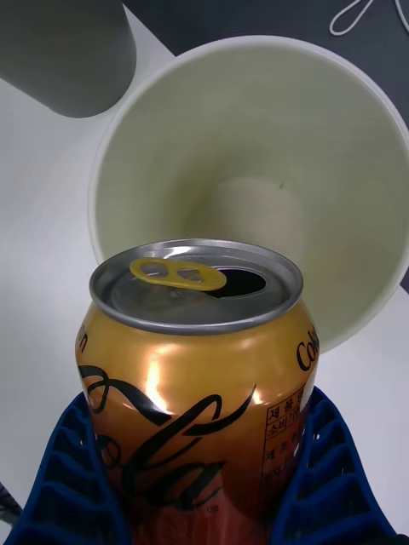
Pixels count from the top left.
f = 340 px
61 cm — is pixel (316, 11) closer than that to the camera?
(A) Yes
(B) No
B
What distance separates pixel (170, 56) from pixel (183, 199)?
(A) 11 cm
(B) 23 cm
B
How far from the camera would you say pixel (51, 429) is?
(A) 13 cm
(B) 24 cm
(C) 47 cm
C
